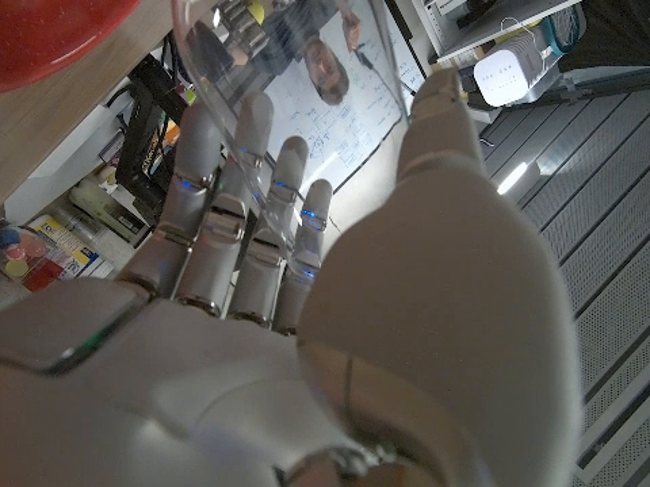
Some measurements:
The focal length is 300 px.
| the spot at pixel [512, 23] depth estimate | 1.715m |
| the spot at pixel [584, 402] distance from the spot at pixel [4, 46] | 1.621m |
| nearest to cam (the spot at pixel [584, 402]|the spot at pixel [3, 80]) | The spot at pixel [3, 80] |
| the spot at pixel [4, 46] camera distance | 0.131m |
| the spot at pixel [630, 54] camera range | 1.838m |
